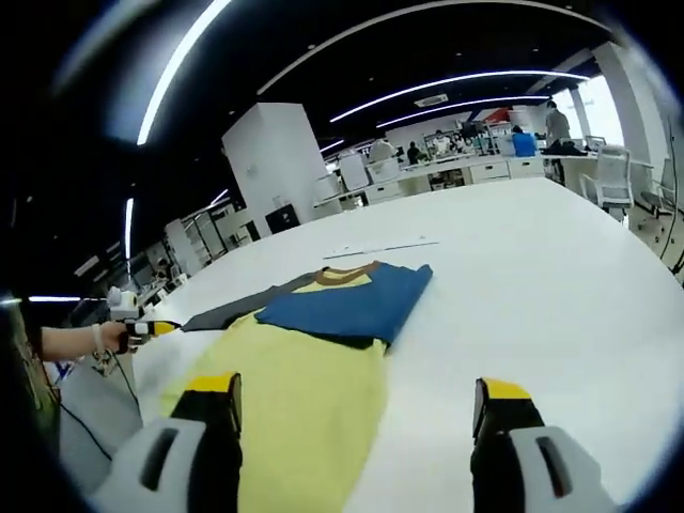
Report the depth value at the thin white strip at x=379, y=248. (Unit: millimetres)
Approximately 502mm
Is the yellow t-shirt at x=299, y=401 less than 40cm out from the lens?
Yes
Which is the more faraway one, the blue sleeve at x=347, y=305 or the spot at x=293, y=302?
The spot at x=293, y=302
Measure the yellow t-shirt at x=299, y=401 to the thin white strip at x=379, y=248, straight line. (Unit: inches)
Approximately 15in
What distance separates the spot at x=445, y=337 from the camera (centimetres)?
Approximately 21cm
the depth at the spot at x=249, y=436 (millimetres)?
Approximately 161mm
